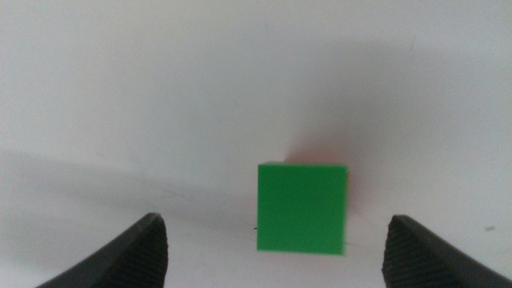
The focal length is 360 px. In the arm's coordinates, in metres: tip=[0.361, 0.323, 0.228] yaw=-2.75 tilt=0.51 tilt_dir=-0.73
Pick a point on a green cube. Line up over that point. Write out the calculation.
Green cube: at (302, 207)
Spot straight below the gripper: (306, 213)
Offset right in the picture ≈ -0.003 m
Offset up in the picture ≈ 0.003 m
Picture right, in the arm's axes = (cos(yaw), sin(yaw)) = (cos(-2.75), sin(-2.75)) = (-0.924, -0.382)
Picture up, in the arm's axes = (-sin(yaw), cos(yaw)) = (0.382, -0.924)
Move = offset right × picture right + offset up × picture up = -0.003 × (-0.924, -0.382) + 0.003 × (0.382, -0.924) = (0.004, -0.002) m
Goal = tip + move = (0.361, 0.323) + (0.004, -0.002) = (0.365, 0.321) m
Distance to move = √(0.004² + (-0.002)²) = 0.004 m
Lined up to begin with (within 0.02 m)? 0.004 < 0.02, so yes
